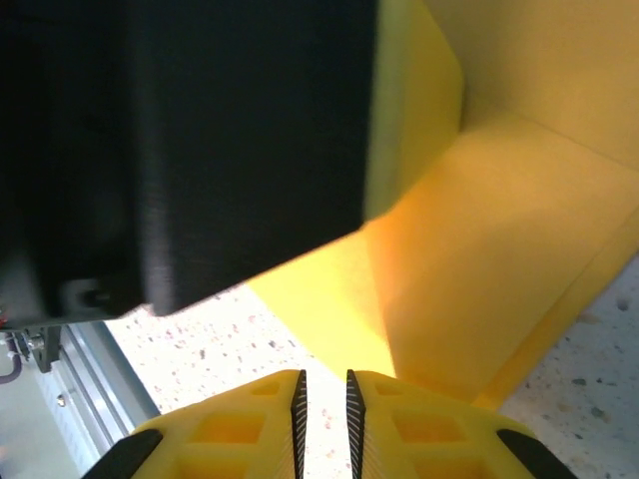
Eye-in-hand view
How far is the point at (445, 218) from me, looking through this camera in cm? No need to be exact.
Roughly 9 centimeters.

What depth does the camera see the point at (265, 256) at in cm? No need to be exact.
6 centimeters or so.

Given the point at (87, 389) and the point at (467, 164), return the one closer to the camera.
The point at (467, 164) is closer.

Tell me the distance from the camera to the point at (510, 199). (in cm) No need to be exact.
About 8 centimeters from the camera.

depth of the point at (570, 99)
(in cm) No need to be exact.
Roughly 7 centimeters.

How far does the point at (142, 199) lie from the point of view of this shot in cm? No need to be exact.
5 centimeters, roughly.

